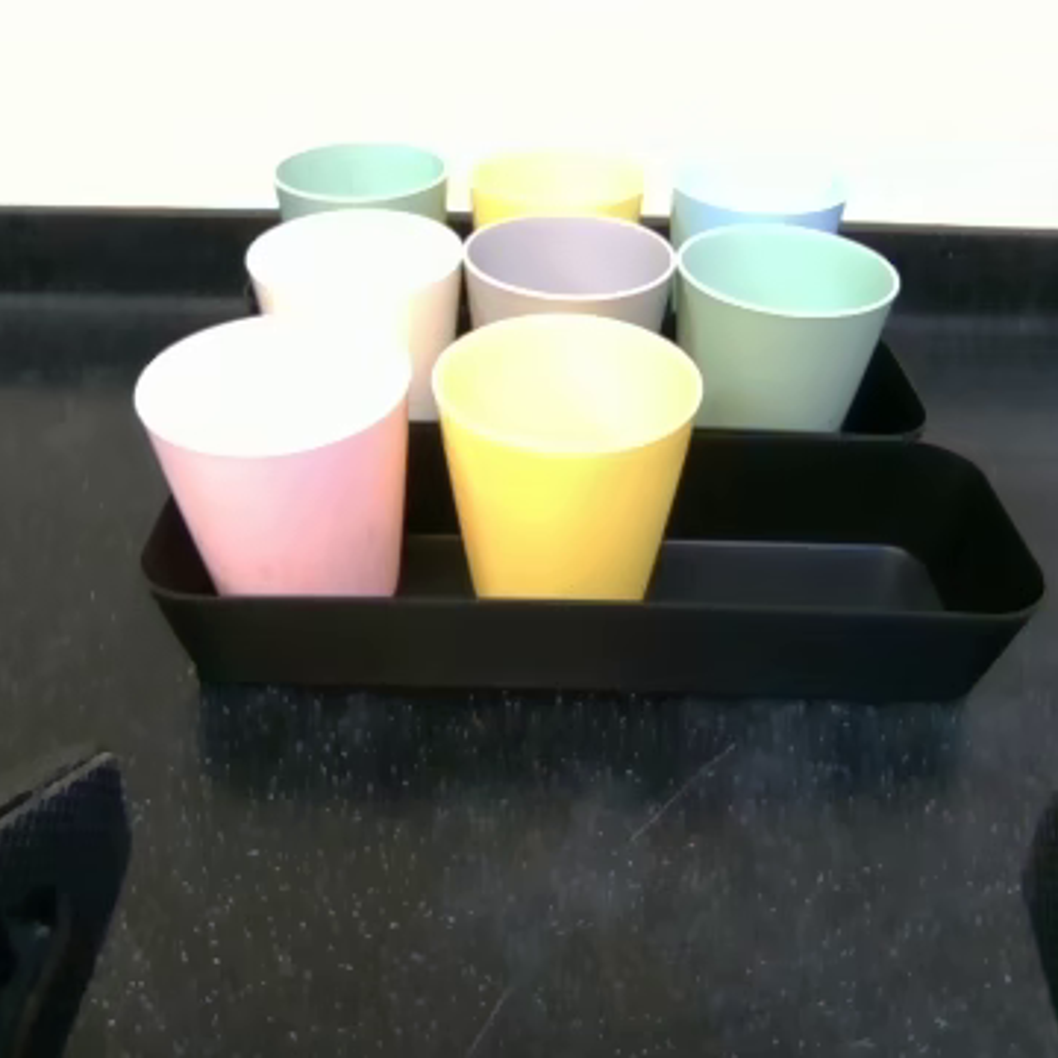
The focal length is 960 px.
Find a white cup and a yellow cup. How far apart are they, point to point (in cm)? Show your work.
White cup: at (351, 265), depth ≈ 34.6 cm
Yellow cup: at (565, 392), depth ≈ 30.1 cm
Difference in the image plane ≈ 9.2 cm
Depth difference = 34.6 − 30.1 = 4.5 cm
Distance = √(difference in the image plane² + depth difference²) = √(9.2² + 4.5²) = 10.2 cm
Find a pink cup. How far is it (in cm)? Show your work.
Position in the image: (271, 395)
Edge pixels: (265, 590), (275, 317)
Size in pixels = √((275 − 265)² + (590 − 317)²) = 273 px
Actual size ≈ 8.1 cm
Distance = focal length × actual size ÷ size in pixels = 960 × 8.1 ÷ 273 = 28.5 cm
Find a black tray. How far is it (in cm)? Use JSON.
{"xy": [847, 574], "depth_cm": 32.6}
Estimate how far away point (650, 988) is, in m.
0.218
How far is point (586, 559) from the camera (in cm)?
26.6
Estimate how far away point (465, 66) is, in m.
0.428
